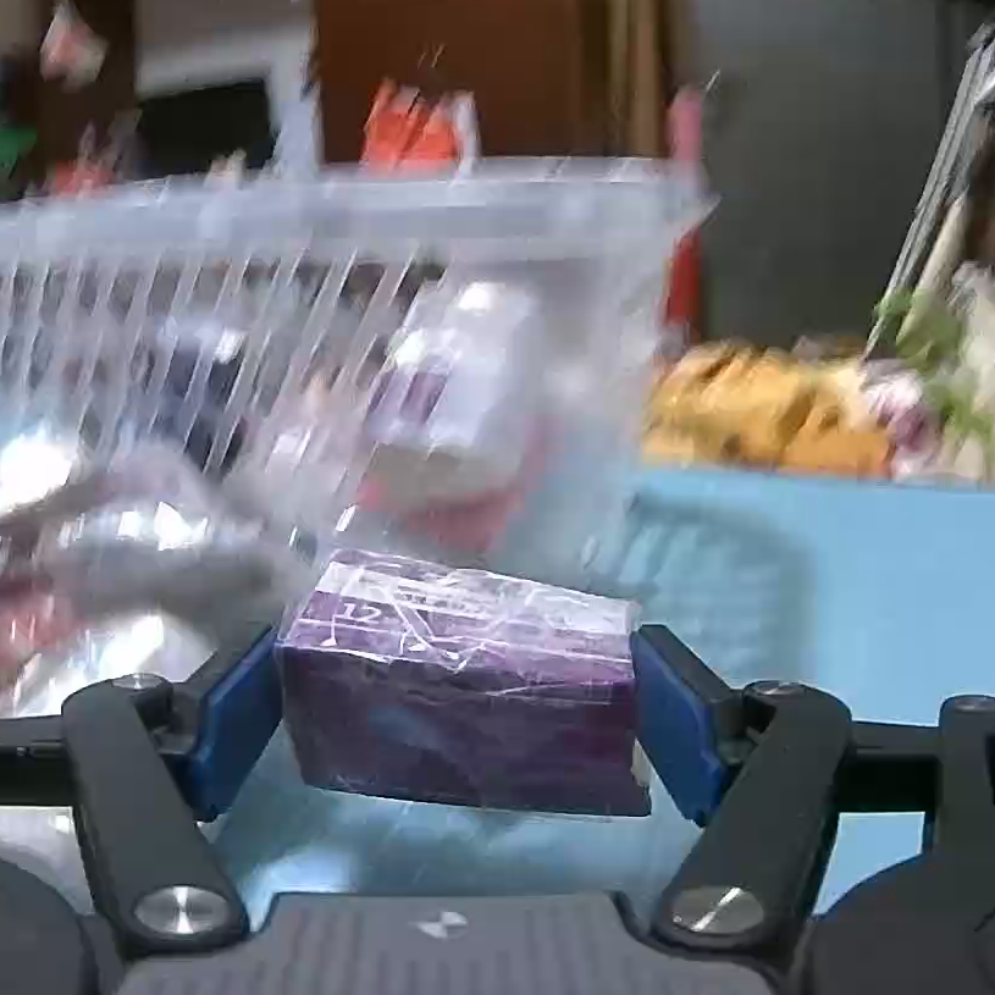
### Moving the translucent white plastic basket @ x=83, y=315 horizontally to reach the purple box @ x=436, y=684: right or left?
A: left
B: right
B

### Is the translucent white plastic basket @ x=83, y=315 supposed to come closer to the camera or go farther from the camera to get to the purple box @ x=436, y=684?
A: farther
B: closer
B

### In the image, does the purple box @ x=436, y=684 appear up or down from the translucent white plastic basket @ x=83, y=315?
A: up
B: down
B

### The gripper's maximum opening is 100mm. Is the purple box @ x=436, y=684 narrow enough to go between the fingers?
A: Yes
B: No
A

